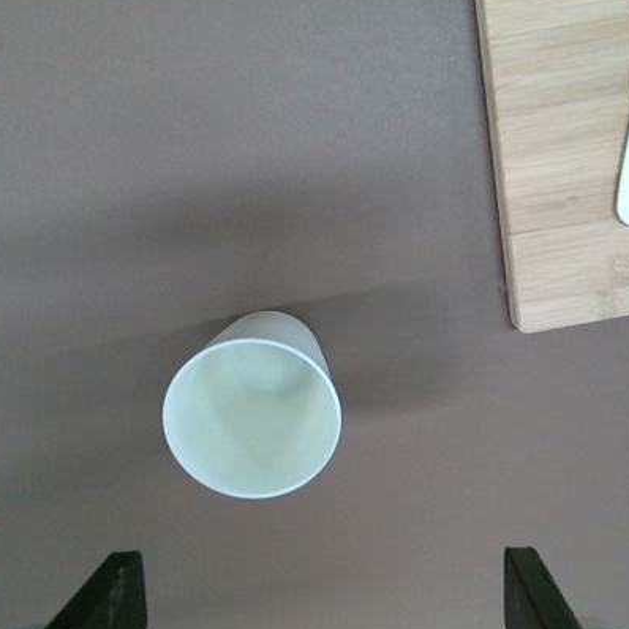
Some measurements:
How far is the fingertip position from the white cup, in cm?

16.8

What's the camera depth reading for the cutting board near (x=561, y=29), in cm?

28.3

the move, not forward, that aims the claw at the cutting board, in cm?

10.5 to the right, 18.8 up

